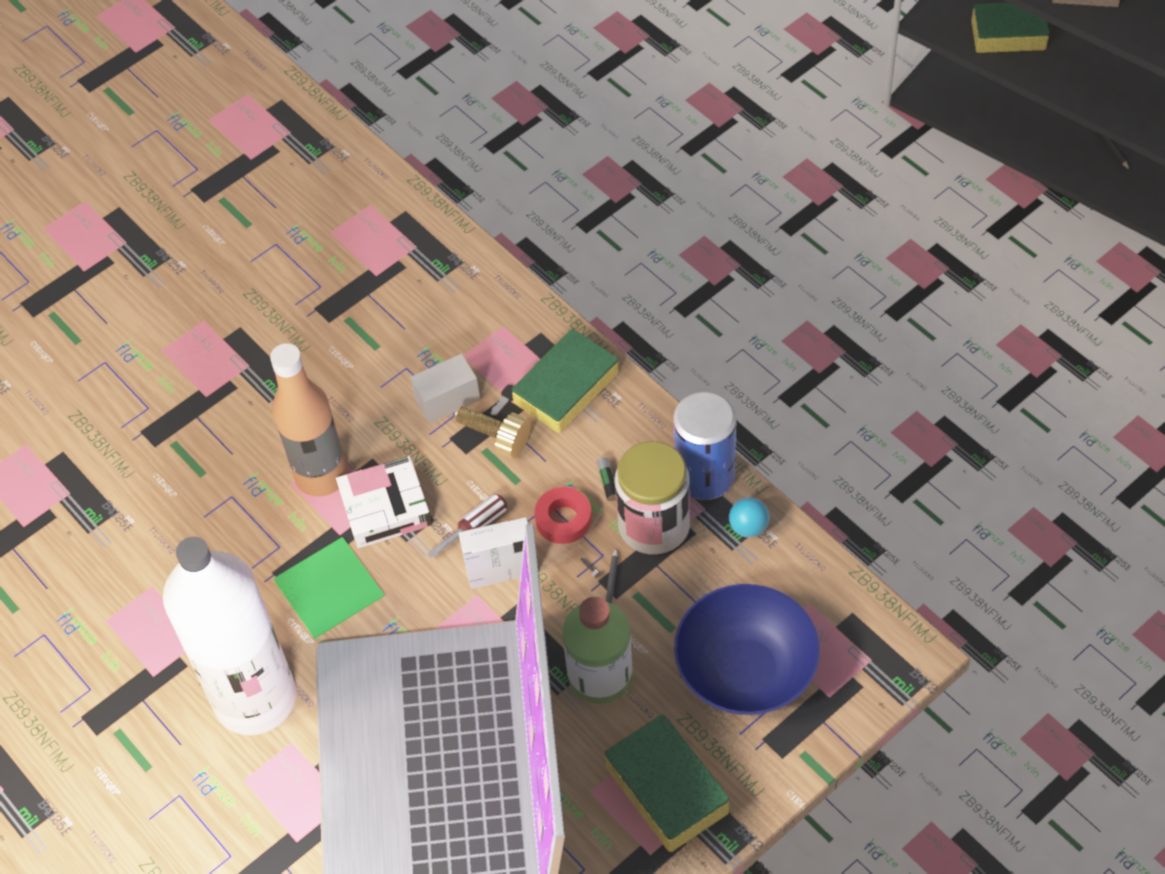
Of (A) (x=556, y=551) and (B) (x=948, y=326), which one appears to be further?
(B) (x=948, y=326)

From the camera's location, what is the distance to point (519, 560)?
2.167 m

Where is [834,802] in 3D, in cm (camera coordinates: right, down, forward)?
(35.6, 51.7, 288.3)

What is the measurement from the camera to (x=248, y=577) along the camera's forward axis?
6.359 feet

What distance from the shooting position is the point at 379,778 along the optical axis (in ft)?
6.785

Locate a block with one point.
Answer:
(445, 388)

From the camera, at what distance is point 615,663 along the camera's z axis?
2047 mm

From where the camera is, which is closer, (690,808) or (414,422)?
(690,808)

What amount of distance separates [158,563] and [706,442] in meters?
0.615

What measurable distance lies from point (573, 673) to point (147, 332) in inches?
27.52

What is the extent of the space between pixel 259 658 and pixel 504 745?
0.879 ft

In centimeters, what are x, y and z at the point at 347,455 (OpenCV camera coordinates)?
(-26.5, 2.1, 229.4)

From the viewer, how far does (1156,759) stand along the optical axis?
9.493ft

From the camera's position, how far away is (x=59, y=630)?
86.29 inches

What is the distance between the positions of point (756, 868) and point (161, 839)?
3.426 feet

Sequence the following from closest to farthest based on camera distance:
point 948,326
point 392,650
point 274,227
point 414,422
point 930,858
1. point 392,650
2. point 414,422
3. point 274,227
4. point 930,858
5. point 948,326

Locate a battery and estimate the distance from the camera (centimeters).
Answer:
(607, 478), 224.4 centimeters

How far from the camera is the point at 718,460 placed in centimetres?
217.2

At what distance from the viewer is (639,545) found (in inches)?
86.22
